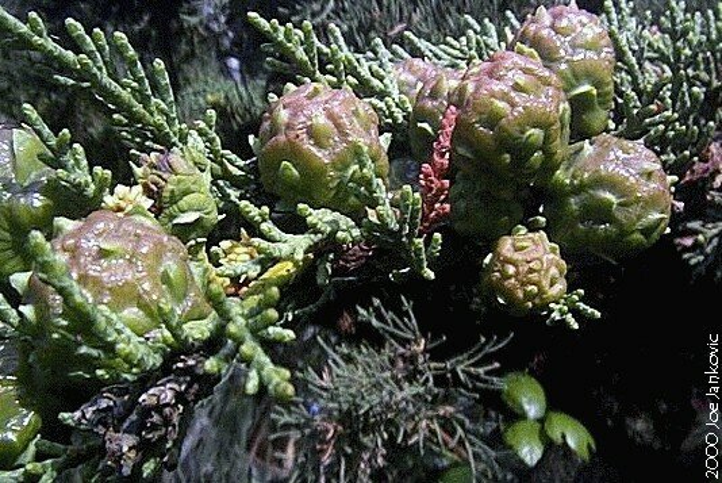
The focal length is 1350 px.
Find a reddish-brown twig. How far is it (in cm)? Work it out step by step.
Pixel: (437, 175)
Edges: (427, 232), (449, 106)
Size in pixels = sqrt((449 - 427)^2 + (232 - 106)^2) = 128 px
Real size ≈ 1.7 cm
Distance from the camera = focal length * real size / size in pixels = 1350 * 1.7 / 128 = 17.9 cm
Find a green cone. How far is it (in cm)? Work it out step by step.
Pixel: (510, 119)
Edges: (502, 52), (518, 183)
Size in pixels = sqrt((518 - 502)^2 + (183 - 52)^2) = 132 px
Real size ≈ 1.7 cm
Distance from the camera = focal length * real size / size in pixels = 1350 * 1.7 / 132 = 17.4 cm
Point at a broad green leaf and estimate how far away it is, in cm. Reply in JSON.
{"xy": [569, 433], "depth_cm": 22.4}
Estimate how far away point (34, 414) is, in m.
0.167
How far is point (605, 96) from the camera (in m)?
0.186
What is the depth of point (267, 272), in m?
0.178
